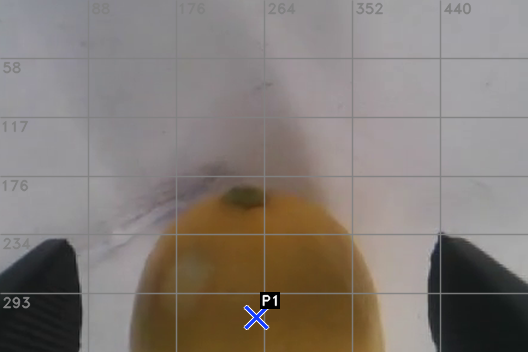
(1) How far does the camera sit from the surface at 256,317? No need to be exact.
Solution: 11 cm
